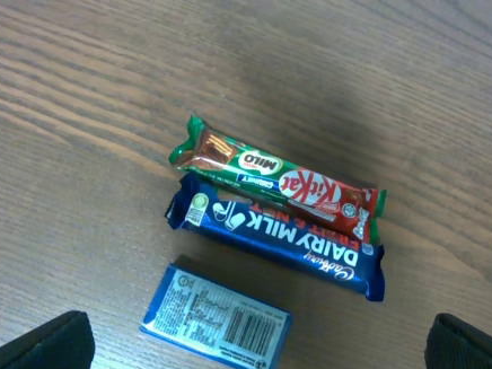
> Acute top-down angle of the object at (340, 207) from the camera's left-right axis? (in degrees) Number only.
20
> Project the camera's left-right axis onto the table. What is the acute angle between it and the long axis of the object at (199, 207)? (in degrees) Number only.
20
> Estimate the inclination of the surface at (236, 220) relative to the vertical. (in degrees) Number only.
82
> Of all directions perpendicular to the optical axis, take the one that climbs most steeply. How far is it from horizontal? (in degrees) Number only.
19
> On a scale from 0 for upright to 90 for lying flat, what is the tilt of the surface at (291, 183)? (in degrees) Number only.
81
